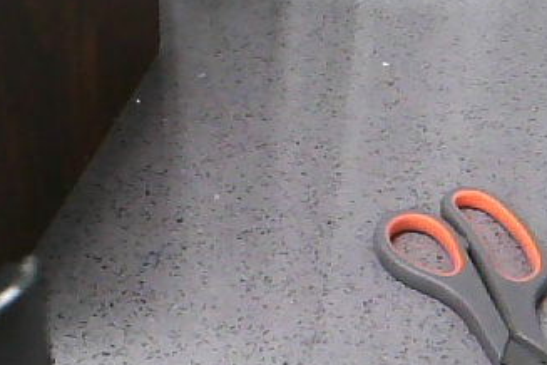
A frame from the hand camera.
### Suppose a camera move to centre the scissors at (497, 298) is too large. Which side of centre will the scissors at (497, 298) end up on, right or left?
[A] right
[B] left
B

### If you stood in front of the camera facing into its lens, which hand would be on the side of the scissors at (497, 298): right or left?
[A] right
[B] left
B

